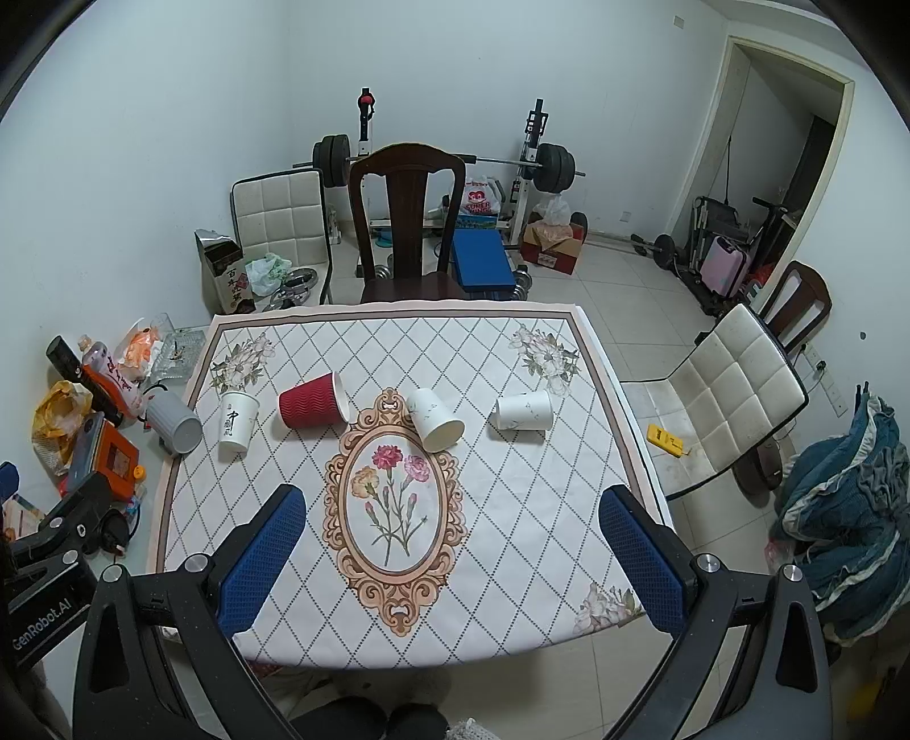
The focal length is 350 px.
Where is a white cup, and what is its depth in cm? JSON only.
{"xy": [437, 427], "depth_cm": 51.0}
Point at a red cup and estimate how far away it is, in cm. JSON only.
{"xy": [320, 402], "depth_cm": 51.3}
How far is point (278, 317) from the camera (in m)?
0.71
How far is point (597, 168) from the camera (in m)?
2.02
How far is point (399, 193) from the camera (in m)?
1.11
